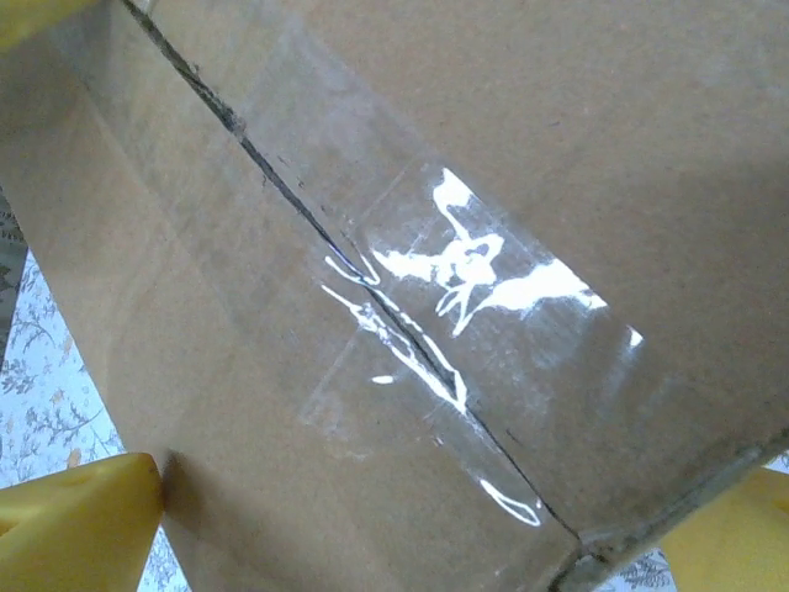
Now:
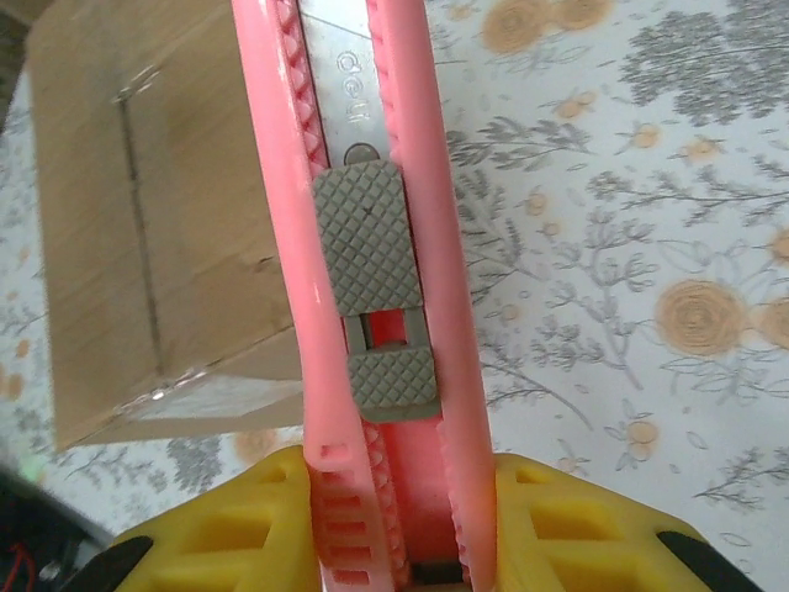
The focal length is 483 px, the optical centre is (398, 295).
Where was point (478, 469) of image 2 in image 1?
moved
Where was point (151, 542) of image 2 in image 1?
on the gripper
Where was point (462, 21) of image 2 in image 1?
out of view
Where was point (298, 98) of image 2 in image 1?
moved
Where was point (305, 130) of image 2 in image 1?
moved
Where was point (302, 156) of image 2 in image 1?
moved
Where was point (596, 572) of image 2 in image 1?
on the gripper
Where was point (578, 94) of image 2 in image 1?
out of view
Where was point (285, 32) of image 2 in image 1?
moved
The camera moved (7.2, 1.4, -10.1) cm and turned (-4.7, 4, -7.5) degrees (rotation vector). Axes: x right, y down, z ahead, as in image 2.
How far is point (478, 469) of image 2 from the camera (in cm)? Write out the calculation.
Same point in image 1: it moved, so can't triangulate
Depth ≈ 7.7 cm
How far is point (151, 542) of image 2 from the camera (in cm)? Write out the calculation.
Same point in image 1: it moves with the camera, so can't triangulate
Depth ≈ 6.4 cm
